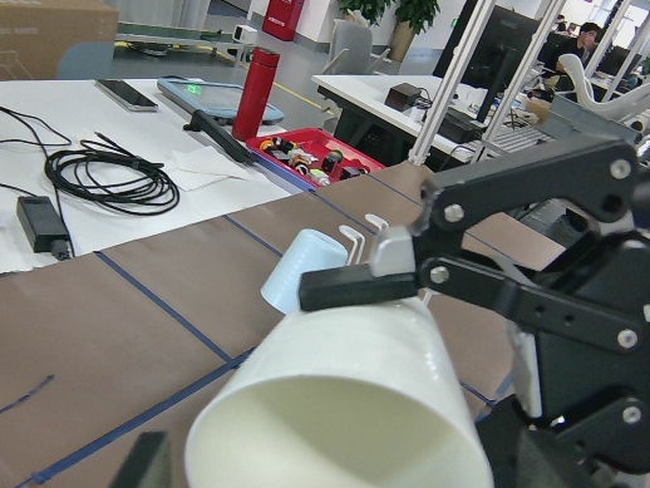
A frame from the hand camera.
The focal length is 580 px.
Q1. Depth of the spot at pixel (336, 440) from the viewer? I need it in inches. Number only.
A1. 7.8

Q2. Would you say the spot at pixel (405, 472) lies more than 4 inches from where the camera is? Reply YES or NO.
A2. YES

Q3. Range to the spot at pixel (170, 133)? I need it in inches. Number only.
A3. 51.0

